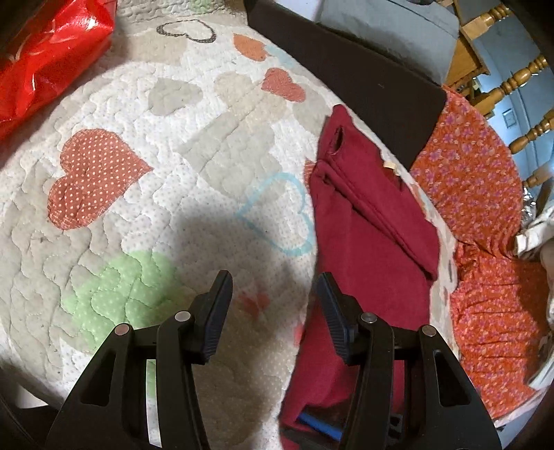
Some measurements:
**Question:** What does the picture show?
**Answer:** A robot gripper with two black fingers is over a bed with a heart-patterned quilt, a dark red garment and an orange flowered cloth.

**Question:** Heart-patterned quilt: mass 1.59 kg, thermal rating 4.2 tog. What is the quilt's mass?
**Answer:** The quilt's mass is 1.59 kg.

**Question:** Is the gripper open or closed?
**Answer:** The gripper is open.

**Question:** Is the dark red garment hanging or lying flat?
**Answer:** Lying flat

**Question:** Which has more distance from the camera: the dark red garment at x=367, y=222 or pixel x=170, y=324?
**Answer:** dark red garment at x=367, y=222

